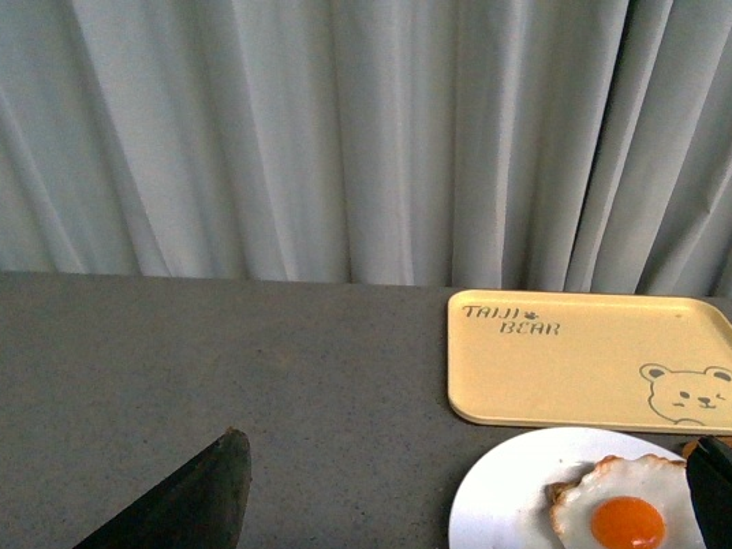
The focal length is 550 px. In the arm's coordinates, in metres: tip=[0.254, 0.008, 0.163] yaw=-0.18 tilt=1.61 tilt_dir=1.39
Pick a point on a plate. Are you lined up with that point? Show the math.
Plate: pixel (505, 546)
Going straight down, the gripper lands: below the image
Error right in the image ≈ 0.057 m
Error up in the image ≈ 0.173 m
Image right, in the arm's axes = (cos(yaw), sin(yaw)) = (cos(-0.18), sin(-0.18)) = (0.984, -0.179)
Image up, in the arm's axes = (-sin(yaw), cos(yaw)) = (0.179, 0.984)
Move = error right × image right + error up × image up = 0.057 × (0.984, -0.179) + 0.173 × (0.179, 0.984) = (0.087, 0.160) m
Goal = tip + move = (0.254, 0.008) + (0.087, 0.160) = (0.341, 0.168) m
Length of the move = √(0.087² + 0.160²) = 0.182 m
Lined up (within 0.02 m)? 0.182 ≥ 0.02, so no
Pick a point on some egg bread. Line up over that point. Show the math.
Egg bread: pixel (637, 525)
Going straight down, the gripper lands: below the image
Error right in the image ≈ 0.134 m
Error up in the image ≈ 0.164 m
Image right, in the arm's axes = (cos(yaw), sin(yaw)) = (cos(-0.18), sin(-0.18)) = (0.984, -0.179)
Image up, in the arm's axes = (-sin(yaw), cos(yaw)) = (0.179, 0.984)
Move = error right × image right + error up × image up = 0.134 × (0.984, -0.179) + 0.164 × (0.179, 0.984) = (0.161, 0.137) m
Goal = tip + move = (0.254, 0.008) + (0.161, 0.137) = (0.415, 0.145) m
Length of the move = √(0.161² + 0.137²) = 0.211 m
Already lined up (within 0.02 m)? 0.211 ≥ 0.02, so no
